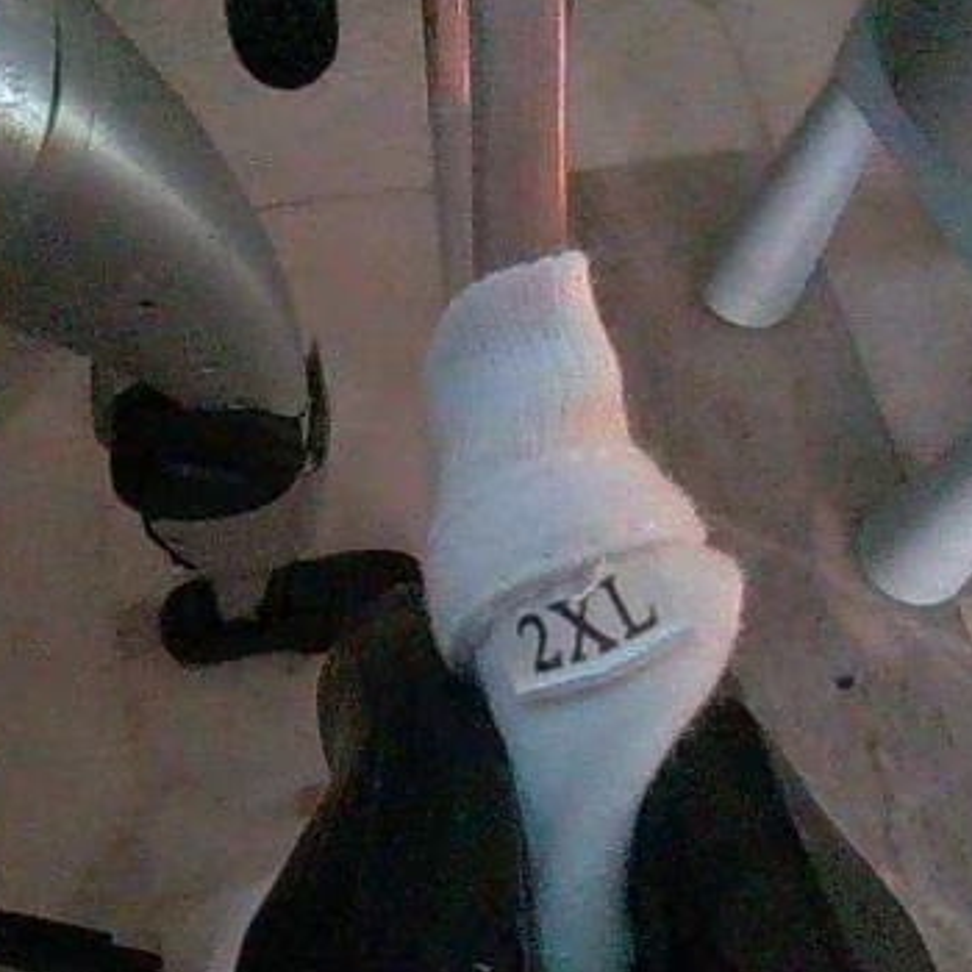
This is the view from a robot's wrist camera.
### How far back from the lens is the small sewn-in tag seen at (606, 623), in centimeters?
7.0cm or so.

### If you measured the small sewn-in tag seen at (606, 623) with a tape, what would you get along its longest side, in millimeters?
I make the small sewn-in tag seen at (606, 623) about 12mm.

